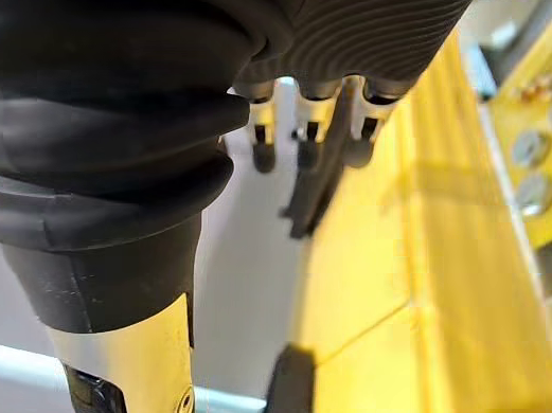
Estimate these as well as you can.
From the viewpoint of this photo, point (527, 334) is 13.1 cm away.
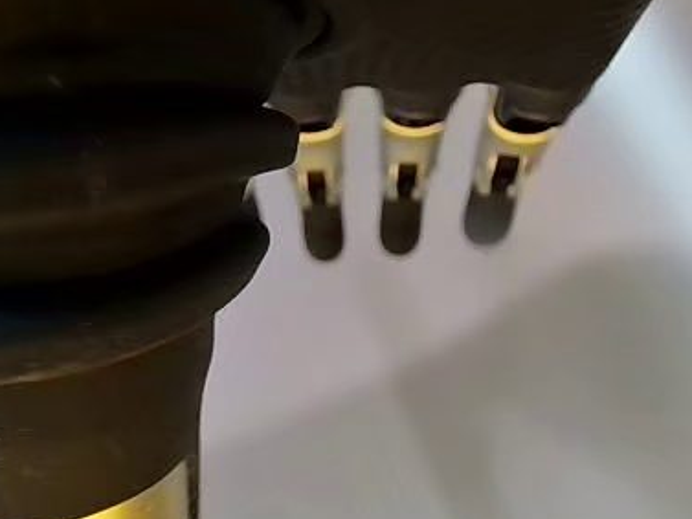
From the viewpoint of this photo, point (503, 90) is 10.0 cm away.
